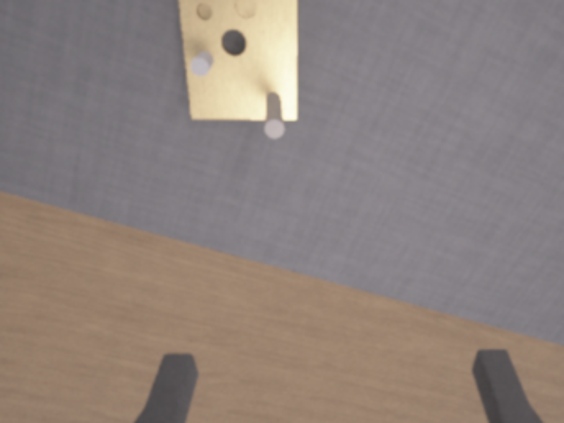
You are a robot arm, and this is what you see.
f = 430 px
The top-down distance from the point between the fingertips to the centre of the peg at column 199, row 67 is 7.3 centimetres.
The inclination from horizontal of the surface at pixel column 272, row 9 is 0°.
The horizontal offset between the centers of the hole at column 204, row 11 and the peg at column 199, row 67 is 3.0 centimetres.
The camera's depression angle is 62°.
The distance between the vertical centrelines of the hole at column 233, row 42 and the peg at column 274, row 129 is 4.6 centimetres.
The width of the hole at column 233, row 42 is 1.7 centimetres.
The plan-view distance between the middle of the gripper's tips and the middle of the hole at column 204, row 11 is 9.1 centimetres.
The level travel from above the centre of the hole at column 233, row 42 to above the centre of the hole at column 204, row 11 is 2.6 centimetres.
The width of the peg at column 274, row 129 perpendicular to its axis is 1.1 centimetres.
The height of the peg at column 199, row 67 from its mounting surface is 2.6 centimetres.
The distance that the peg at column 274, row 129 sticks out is 6.9 centimetres.
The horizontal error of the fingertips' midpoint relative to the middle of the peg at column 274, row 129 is 2.0 centimetres.
